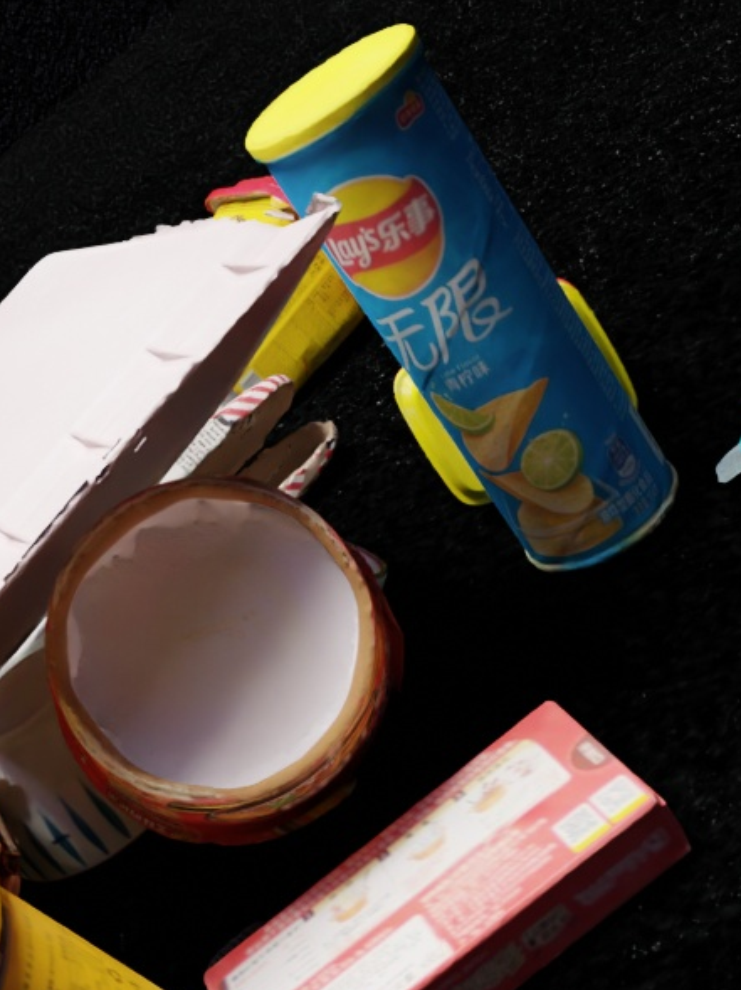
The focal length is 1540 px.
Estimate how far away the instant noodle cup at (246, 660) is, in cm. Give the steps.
Edge pixels: (223, 478), (223, 844)
Physical size parallel to the image plane ≈ 13.1 cm
Apparent size = 844 − 478 = 366 px
Depth = focal length × physical size / apparent size = 1540 × 13.1 / 366 = 55.1 cm
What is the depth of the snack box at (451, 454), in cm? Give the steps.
Edge pixels: (421, 451), (610, 339)
Physical size parallel to the image plane ≈ 9.8 cm
Apparent size = √((610 − 421)² + (451 − 339)²) = 220 px
Depth = focal length × physical size / apparent size = 1540 × 9.8 / 220 = 68.6 cm
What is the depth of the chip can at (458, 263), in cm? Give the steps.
Edge pixels: (317, 67), (610, 559)
Physical size parallel to the image plane ≈ 21.9 cm
Apparent size = √((610 − 317)² + (559 − 67)²) = 573 px
Depth = focal length × physical size / apparent size = 1540 × 21.9 / 573 = 58.9 cm
